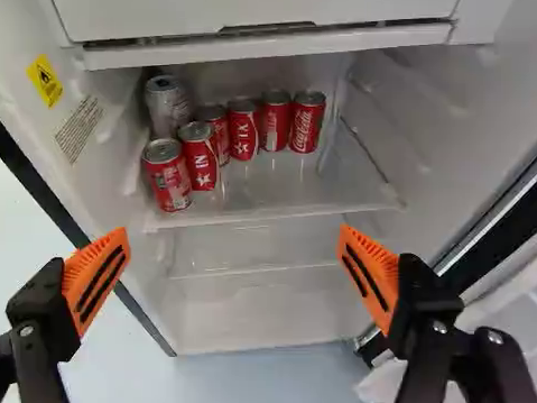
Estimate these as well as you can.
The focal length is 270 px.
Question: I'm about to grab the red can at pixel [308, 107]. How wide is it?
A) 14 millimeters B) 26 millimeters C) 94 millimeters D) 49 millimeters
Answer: D

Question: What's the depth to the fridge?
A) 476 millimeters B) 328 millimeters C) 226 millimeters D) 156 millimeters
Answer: C

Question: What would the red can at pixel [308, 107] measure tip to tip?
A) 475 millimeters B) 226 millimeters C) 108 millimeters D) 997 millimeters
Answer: C

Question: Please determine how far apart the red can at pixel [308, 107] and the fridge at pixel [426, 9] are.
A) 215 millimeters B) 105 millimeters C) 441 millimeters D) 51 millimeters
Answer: A

